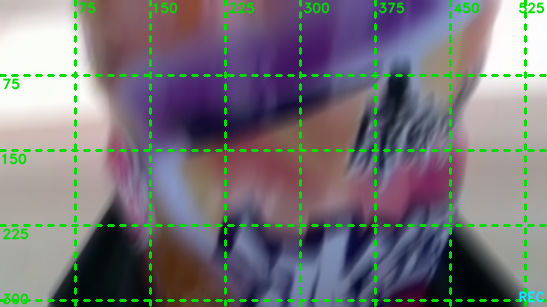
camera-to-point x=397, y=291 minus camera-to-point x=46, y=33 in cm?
-30.4 cm.

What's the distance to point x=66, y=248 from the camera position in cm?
25.1 cm.

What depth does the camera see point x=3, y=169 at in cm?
32.8 cm.

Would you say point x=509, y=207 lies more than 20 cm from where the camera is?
Yes.

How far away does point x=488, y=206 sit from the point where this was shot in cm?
26.3 cm.

